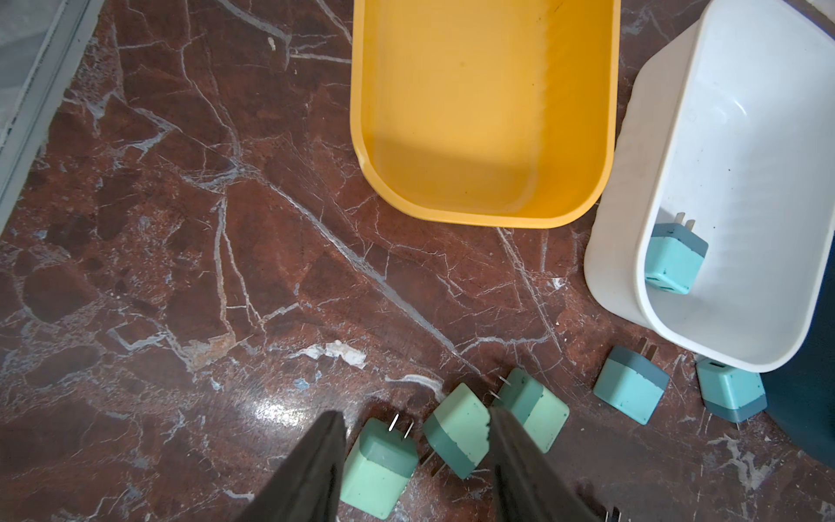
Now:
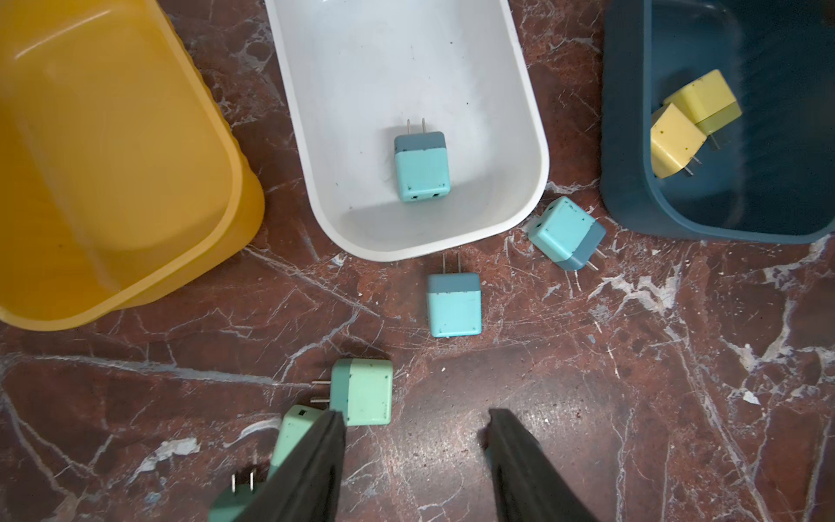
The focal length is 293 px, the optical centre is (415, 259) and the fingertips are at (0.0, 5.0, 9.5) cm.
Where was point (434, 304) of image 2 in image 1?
[626, 377]
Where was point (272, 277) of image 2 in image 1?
[501, 259]
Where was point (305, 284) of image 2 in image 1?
[522, 285]
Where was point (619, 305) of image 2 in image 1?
[724, 463]
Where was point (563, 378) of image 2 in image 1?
[658, 494]
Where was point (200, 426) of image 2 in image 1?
[375, 347]
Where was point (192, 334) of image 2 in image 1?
[412, 262]
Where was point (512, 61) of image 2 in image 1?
[815, 242]
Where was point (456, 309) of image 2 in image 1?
[640, 394]
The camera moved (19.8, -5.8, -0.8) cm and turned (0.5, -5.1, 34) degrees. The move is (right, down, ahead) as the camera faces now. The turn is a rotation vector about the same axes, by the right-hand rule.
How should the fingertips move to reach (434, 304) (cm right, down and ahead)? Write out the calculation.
Match in image 1: (626, 377)
Lens distortion: small
Corrected for the turn = (626, 377) rotated by (-0.5, 5.1, -34) degrees = (702, 232)
Parallax in x = 702 − 434 = 268 px
Pixels from centre = 702 − 415 = 287 px
Depth = (focal length × move right − pixels from centre × move ahead) ÷ parallax = (293 × 19.8 − 287 × (-0.8)) ÷ 268 = (5801.4 − (-229.6)) ÷ 268 = 6031 ÷ 268 = 22.5 cm
Right of the camera ≈ 1.4 cm
Down from the camera ≈ 3.2 cm
Offset = (right, down, depth) − fingertips = (1.4, 3.2, 22.5) − (0.0, 5.0, 9.5) = (1.4, -1.8, 13.0) cm
Would closing now pinch that exact spot? no
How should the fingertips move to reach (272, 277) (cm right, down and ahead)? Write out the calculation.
Match in image 1: (501, 259)
Lens distortion: small
Corrected for the turn = (501, 259) rotated by (-0.5, 5.1, -34) degrees = (514, 204)
Parallax in x = 514 − 272 = 242 px
Pixels from centre = 514 − 415 = 99 px
Depth = (focal length × move right − pixels from centre × move ahead) ÷ parallax = (293 × 19.8 − 99 × (-0.8)) ÷ 242 = (5801.4 − (-79.2)) ÷ 242 = 5880.6 ÷ 242 = 24.3 cm
Right of the camera = (x − centre x) × depth ÷ focal length = (272 − 415) × 24.3 ÷ 293 = -11.9 cm
Down from the camera = (y − centre y) × depth ÷ focal length = (277 − 259) × 24.3 ÷ 293 = 1.5 cm
Offset = (right, down, depth) − fingertips = (-11.9, 1.5, 24.3) − (0.0, 5.0, 9.5) = (-11.9, -3.5, 14.8) cm
Would closing now pinch that exact spot? no
